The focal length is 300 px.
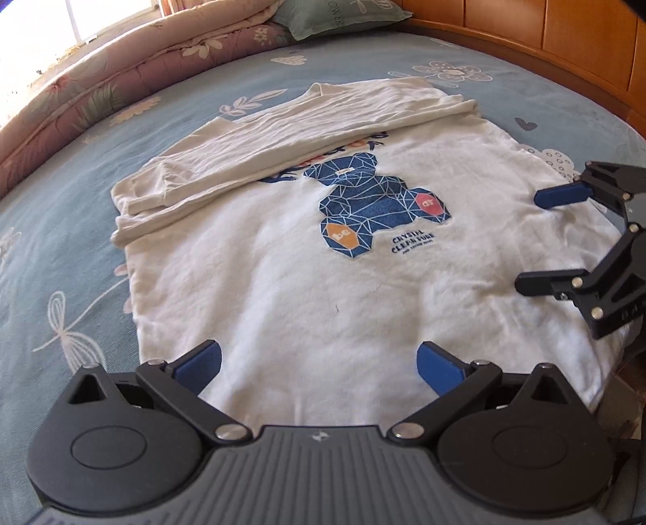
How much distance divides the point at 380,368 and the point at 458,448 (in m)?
0.099

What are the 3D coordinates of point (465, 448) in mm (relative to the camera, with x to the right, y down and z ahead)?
(31, 38, 51)

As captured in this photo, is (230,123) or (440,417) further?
(230,123)

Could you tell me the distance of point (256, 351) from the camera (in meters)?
0.161

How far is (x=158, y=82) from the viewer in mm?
624

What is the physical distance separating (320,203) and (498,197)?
154mm

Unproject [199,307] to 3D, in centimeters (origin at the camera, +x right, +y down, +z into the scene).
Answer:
(-7.8, 2.2, 18.2)

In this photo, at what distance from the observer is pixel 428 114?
30.7cm

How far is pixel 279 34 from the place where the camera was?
2.285 feet

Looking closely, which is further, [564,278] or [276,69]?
[276,69]

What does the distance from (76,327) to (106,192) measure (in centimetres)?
19.6

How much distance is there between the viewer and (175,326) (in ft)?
0.572

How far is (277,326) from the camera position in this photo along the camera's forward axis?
170mm

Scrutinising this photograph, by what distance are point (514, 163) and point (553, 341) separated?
0.200 meters

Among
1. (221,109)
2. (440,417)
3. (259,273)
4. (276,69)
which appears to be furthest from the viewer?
(276,69)

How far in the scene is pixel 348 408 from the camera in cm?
14.0

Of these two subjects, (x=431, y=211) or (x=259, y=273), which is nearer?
(x=259, y=273)

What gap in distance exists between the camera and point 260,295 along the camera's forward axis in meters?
0.184

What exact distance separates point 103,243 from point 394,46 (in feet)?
2.580

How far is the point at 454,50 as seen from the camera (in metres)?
0.595

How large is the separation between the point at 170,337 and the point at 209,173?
17.2 cm

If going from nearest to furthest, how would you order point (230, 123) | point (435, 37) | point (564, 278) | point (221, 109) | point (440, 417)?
point (440, 417) < point (564, 278) < point (230, 123) < point (221, 109) < point (435, 37)

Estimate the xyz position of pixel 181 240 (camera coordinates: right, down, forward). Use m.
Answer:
(-0.112, -0.026, 0.223)
